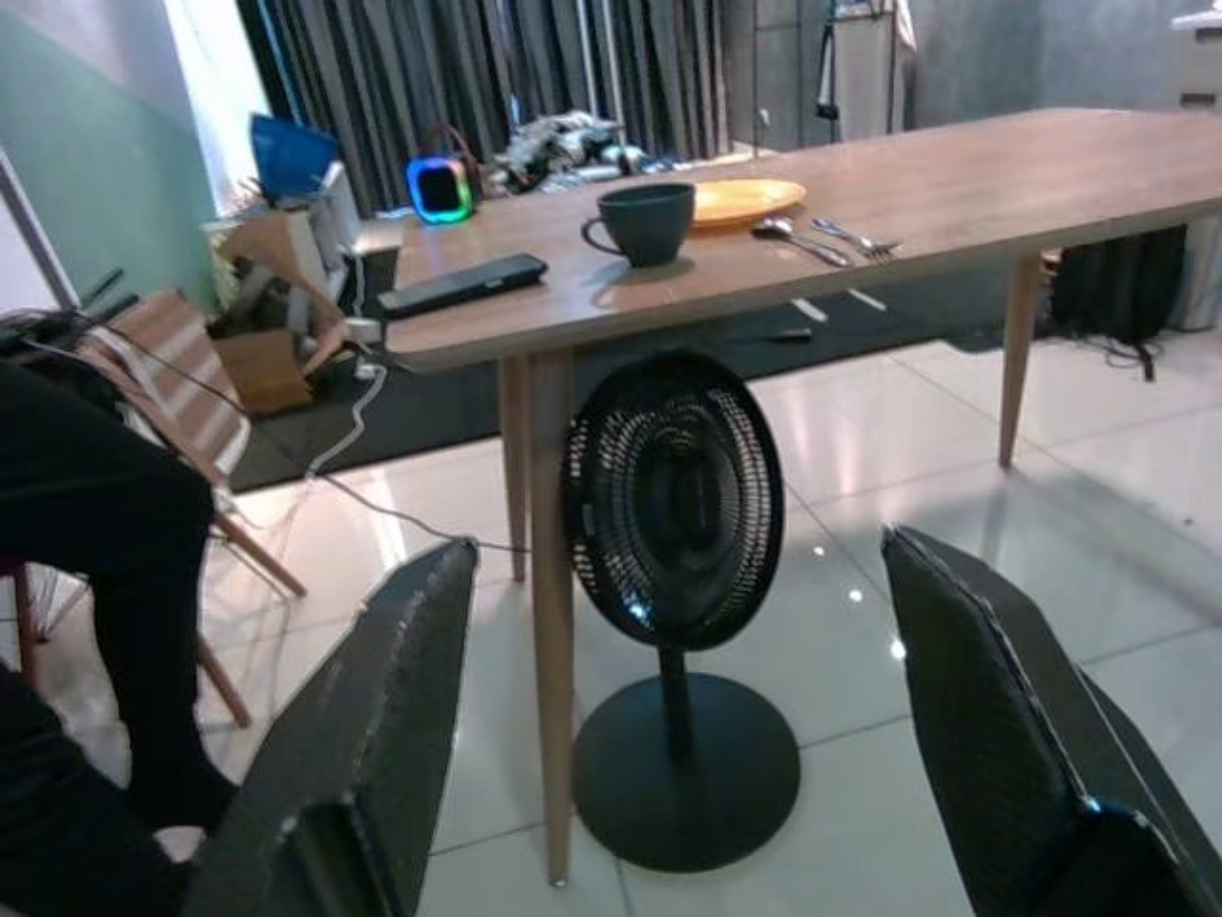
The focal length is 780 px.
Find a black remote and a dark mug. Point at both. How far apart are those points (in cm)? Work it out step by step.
Black remote: pixel (489, 277), depth ≈ 68.3 cm
Dark mug: pixel (646, 218), depth ≈ 67.4 cm
Offset in the image plane ≈ 14.6 cm
Depth offset = 68.3 − 67.4 = 0.9 cm
Straight-line distance = √(offset in the image plane² + depth offset²) = √(14.6² + 0.9²) = 14.6 cm
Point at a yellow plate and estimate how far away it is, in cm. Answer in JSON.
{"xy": [770, 191], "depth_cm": 87.5}
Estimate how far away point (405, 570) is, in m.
0.100
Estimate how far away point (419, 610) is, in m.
0.087
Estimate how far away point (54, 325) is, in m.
0.988
